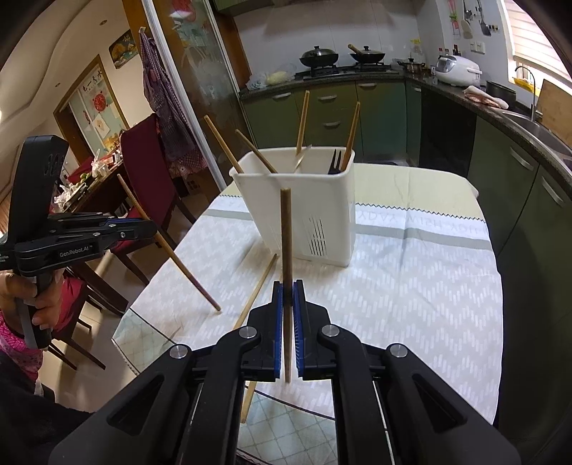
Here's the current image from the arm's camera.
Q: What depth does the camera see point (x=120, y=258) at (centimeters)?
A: Looking through the camera, point (x=120, y=258) is about 117.3 centimeters away.
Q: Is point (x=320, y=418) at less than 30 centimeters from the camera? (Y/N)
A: Y
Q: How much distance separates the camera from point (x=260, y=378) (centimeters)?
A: Measured from the camera, point (x=260, y=378) is 6.3 centimeters away.
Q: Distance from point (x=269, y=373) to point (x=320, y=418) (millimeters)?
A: The actual distance between point (x=320, y=418) and point (x=269, y=373) is close to 196 millimeters.
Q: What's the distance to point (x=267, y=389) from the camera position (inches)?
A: The range from the camera to point (x=267, y=389) is 8.4 inches.
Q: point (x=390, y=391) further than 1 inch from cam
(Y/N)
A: Y
